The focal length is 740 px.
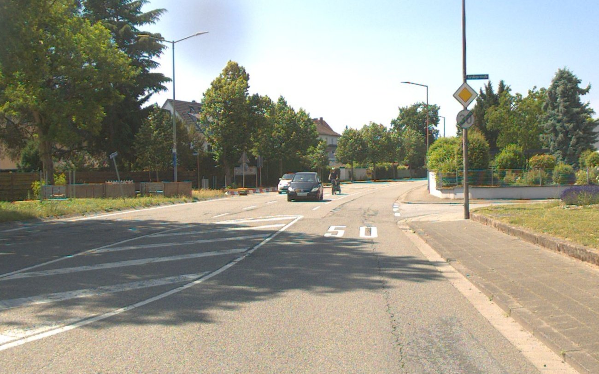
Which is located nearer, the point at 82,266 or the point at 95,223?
the point at 82,266

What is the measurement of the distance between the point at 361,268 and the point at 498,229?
7.38m

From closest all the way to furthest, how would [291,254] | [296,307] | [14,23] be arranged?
1. [296,307]
2. [291,254]
3. [14,23]

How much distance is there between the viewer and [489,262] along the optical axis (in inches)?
503

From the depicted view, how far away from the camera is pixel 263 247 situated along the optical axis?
16.5m

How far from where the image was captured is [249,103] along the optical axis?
2776 inches

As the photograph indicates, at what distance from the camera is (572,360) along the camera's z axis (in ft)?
20.5

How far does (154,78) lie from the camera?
2488 inches

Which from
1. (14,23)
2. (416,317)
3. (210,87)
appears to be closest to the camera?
(416,317)

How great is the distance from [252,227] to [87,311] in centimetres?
1422

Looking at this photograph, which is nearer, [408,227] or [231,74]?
[408,227]

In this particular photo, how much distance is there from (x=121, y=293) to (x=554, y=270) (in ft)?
20.5

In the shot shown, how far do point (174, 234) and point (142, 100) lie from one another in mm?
44628

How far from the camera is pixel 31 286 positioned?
10.4 meters

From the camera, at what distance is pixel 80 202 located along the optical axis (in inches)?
1280

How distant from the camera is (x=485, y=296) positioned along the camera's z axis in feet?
32.6

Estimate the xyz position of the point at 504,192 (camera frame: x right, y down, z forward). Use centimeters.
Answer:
(1076, 27, 3844)

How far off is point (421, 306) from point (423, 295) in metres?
0.95

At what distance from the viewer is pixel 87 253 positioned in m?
15.2

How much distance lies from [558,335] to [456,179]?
113 ft

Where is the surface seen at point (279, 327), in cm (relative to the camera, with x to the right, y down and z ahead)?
(-20, 138, 770)

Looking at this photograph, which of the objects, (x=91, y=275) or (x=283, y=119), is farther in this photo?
(x=283, y=119)

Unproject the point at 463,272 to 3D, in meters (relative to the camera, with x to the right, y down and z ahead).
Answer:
(2.68, 1.33, 12.06)
